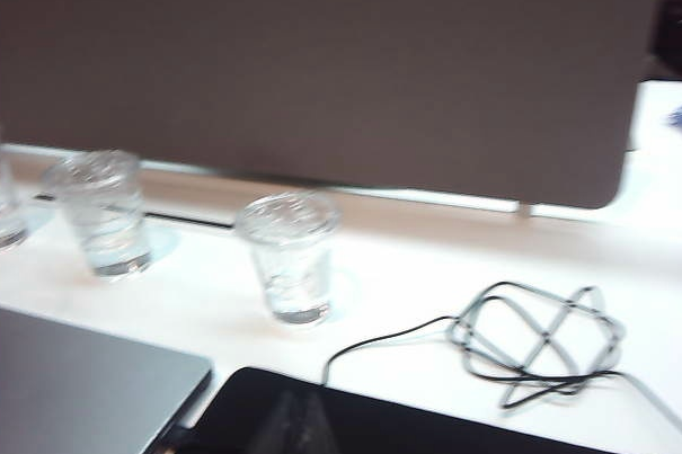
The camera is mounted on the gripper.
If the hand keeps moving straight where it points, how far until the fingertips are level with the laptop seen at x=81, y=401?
194 mm.
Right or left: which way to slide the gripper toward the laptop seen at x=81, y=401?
Left.
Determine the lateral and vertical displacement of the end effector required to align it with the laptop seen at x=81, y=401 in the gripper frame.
199 mm to the left, then 243 mm down.
